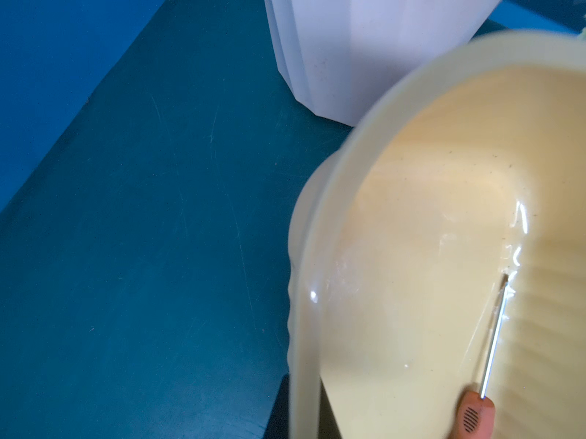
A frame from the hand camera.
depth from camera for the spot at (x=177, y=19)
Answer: ~258 mm
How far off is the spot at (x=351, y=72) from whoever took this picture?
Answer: ~173 mm
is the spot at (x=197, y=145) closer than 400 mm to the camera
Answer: yep
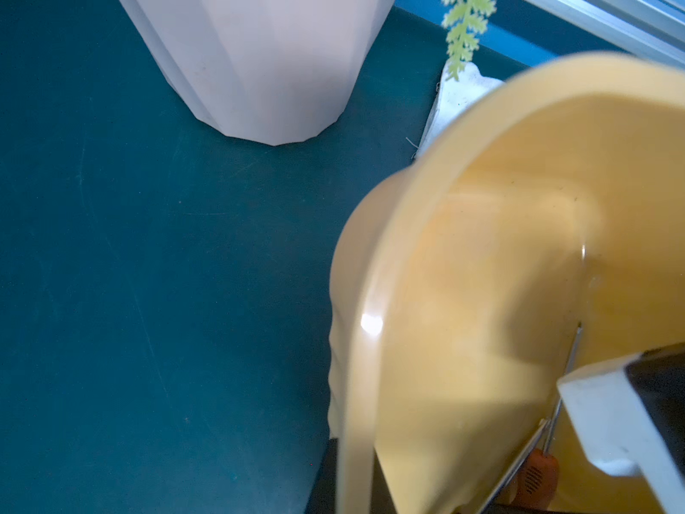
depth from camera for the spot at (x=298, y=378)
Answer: ~184 mm
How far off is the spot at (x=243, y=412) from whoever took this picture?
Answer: ~173 mm
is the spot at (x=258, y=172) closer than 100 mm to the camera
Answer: nope
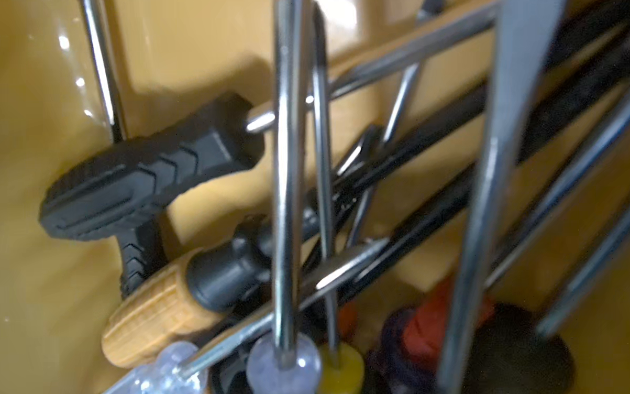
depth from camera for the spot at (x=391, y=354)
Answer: ~94 mm
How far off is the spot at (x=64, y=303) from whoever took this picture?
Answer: ~107 mm
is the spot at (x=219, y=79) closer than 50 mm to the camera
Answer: nope
